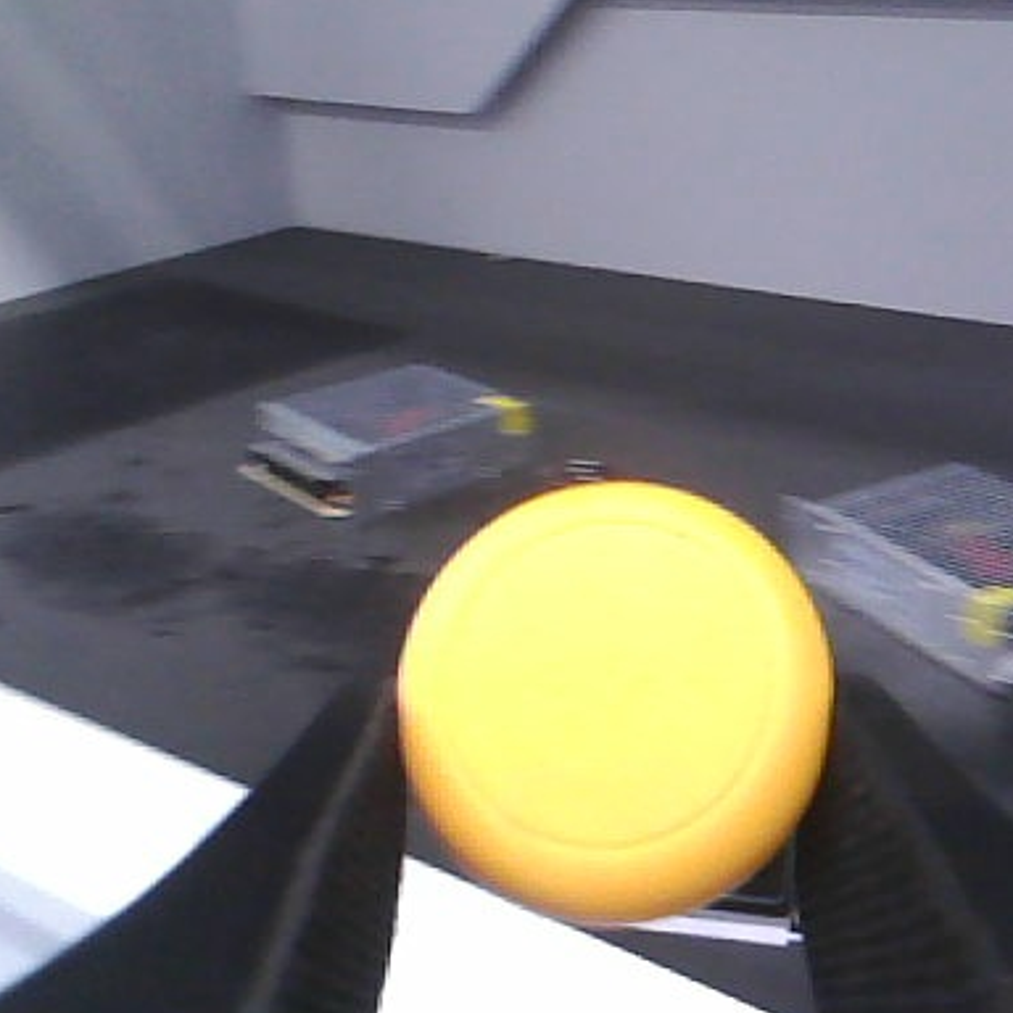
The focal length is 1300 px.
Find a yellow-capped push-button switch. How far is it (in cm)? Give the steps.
Position in the image: (621, 684)
Endpoints: (615, 484), (615, 921)
Size in pixels = 921 - 484 = 437 px
Physical size ~ 3.9 cm
Depth = focal length * physical size / size in pixels = 1300 * 3.9 / 437 = 11.6 cm
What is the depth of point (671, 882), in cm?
10.6
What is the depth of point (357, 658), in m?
0.544
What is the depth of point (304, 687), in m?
0.522
